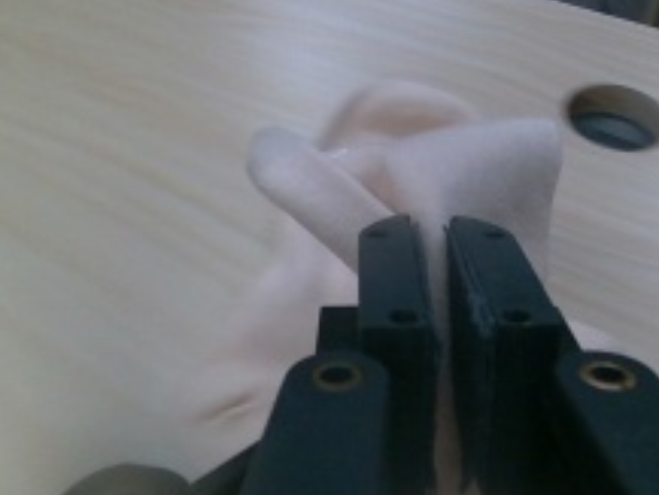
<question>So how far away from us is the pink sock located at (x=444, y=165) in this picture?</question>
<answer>Its depth is about 5 in.</answer>
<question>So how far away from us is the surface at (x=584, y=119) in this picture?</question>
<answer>Its depth is about 12 in.</answer>
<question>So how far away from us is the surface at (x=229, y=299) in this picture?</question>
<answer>Its depth is about 10 in.</answer>
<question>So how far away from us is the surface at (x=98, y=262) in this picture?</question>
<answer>Its depth is about 10 in.</answer>
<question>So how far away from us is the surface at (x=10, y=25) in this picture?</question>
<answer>Its depth is about 15 in.</answer>
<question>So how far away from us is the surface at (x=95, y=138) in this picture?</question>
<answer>Its depth is about 12 in.</answer>
